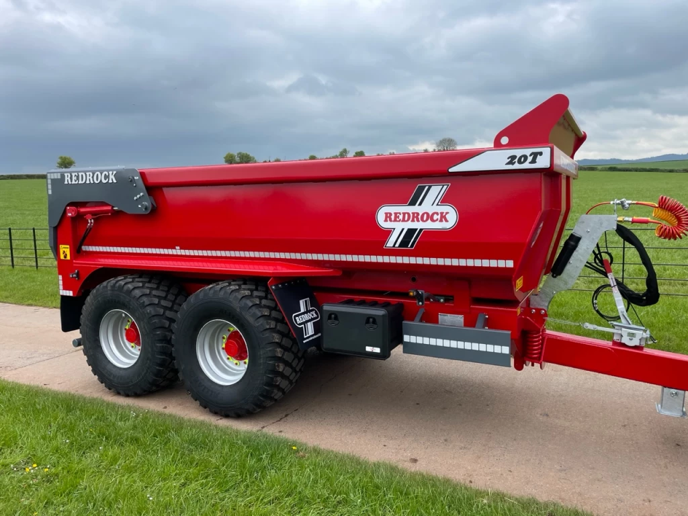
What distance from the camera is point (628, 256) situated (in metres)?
12.5

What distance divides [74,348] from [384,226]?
14.7ft

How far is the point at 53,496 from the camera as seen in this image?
3.13 metres

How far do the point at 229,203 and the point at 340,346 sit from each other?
4.69 feet

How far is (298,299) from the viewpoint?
4.29 meters

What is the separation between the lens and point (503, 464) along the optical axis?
3.64m

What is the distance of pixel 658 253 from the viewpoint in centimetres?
1239

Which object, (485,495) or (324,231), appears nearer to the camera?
(485,495)

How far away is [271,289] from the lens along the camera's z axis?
4.13 meters

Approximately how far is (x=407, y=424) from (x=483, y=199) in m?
1.89

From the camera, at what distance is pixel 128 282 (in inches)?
190

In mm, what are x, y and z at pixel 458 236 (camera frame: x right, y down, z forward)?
(750, -138, 3604)

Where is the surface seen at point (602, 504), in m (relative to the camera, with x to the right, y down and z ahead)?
(1.49, 1.42, 3.17)

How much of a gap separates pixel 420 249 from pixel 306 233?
898mm

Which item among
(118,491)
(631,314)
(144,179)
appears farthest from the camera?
(631,314)

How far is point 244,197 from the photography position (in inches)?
170

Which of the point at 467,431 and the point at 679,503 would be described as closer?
the point at 679,503

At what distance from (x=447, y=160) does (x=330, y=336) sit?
159cm

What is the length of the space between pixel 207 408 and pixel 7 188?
56.5 m

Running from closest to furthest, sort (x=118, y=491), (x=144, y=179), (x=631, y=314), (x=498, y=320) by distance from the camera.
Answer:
(x=118, y=491) → (x=498, y=320) → (x=144, y=179) → (x=631, y=314)

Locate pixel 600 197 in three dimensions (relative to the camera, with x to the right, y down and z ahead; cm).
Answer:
(1399, -331, 2998)

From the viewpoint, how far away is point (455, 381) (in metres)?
5.16

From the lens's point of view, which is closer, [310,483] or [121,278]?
[310,483]
